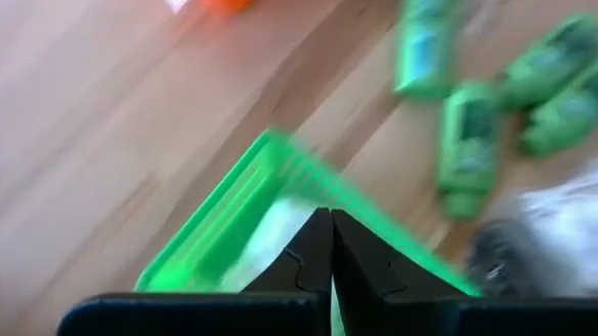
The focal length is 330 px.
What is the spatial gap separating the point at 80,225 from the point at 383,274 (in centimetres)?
23.0

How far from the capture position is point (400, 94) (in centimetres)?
25.6

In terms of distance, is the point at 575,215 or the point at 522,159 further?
the point at 522,159

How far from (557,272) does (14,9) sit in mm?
426

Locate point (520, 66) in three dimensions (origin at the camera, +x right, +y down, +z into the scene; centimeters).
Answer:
(16.6, -7.6, 24.8)

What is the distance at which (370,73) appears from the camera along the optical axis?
0.257m

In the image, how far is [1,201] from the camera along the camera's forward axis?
0.220 meters

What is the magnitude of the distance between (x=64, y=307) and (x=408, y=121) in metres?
0.272

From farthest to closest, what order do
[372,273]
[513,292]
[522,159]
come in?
[522,159] → [513,292] → [372,273]

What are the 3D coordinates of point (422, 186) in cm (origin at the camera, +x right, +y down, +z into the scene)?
(9.2, 1.4, 24.8)

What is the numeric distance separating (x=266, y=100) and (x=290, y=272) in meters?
0.197

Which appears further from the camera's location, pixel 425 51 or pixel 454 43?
pixel 454 43

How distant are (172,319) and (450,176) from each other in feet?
0.762

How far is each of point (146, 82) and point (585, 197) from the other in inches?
12.71

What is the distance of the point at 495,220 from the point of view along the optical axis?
23.8 centimetres

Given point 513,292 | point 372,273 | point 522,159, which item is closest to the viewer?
point 372,273

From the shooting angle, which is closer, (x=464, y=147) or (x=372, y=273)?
(x=372, y=273)

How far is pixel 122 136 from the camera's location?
0.767 feet

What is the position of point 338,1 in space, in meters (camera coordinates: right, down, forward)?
(0.031, -0.132, 0.263)

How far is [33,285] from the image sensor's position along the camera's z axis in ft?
0.705

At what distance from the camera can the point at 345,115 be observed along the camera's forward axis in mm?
251

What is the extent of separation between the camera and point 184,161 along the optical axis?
235 mm

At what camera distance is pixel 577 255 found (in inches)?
8.82
